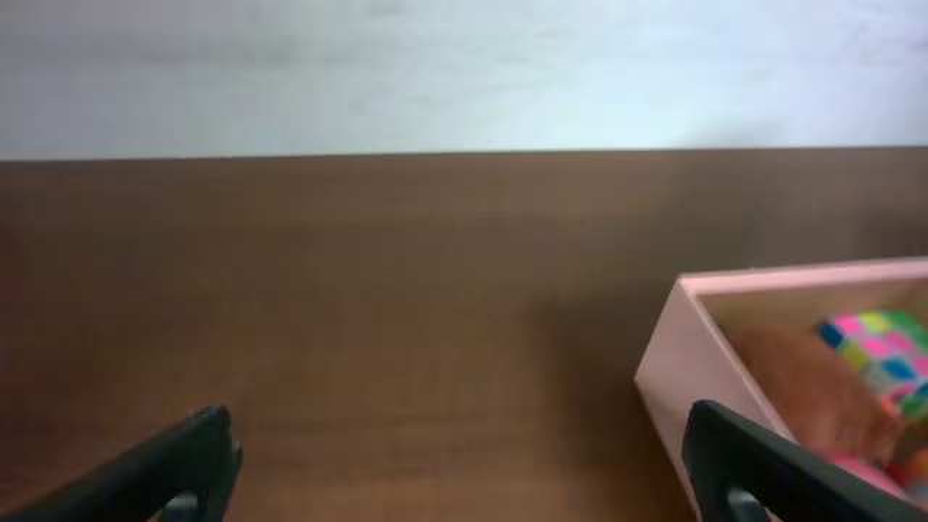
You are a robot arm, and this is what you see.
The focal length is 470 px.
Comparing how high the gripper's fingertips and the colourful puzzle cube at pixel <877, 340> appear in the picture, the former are lower.
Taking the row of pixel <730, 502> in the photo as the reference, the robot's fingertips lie above it.
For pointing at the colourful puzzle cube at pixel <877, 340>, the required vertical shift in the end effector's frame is down.
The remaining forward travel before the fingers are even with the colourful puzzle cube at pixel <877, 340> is 0.180m.
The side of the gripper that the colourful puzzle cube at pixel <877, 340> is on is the right.
